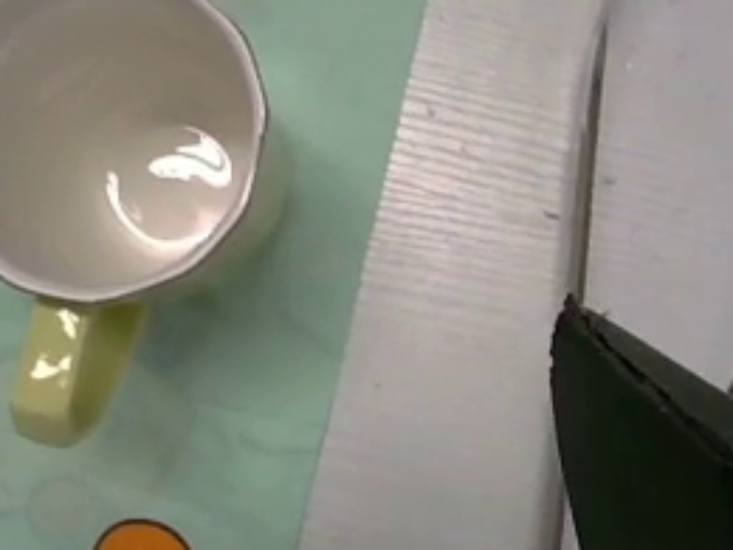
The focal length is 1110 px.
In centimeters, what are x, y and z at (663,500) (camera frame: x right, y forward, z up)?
(2.8, 10.8, -2.1)

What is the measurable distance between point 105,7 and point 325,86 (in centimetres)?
11.4

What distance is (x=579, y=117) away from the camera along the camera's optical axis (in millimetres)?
362

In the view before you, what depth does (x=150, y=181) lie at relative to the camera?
0.326 metres

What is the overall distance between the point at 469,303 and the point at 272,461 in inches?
3.18

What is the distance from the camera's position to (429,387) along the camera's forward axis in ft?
1.172

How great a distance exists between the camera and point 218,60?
0.862 ft

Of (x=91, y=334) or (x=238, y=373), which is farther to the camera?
(x=238, y=373)

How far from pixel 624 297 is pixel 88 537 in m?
0.188

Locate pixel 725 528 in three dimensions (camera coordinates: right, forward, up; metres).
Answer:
(0.029, 0.093, -0.021)

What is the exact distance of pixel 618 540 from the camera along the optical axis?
0.122m

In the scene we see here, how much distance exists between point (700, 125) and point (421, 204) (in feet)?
0.307

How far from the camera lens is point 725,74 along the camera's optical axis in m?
0.362

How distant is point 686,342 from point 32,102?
0.698 feet

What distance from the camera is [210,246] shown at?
250 millimetres

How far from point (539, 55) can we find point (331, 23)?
0.070m

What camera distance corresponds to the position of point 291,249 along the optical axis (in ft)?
1.183

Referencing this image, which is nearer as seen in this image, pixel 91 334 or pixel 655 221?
pixel 91 334

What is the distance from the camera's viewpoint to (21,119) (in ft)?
0.904

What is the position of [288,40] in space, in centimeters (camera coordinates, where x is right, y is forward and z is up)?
(-2.6, 36.6, 7.8)
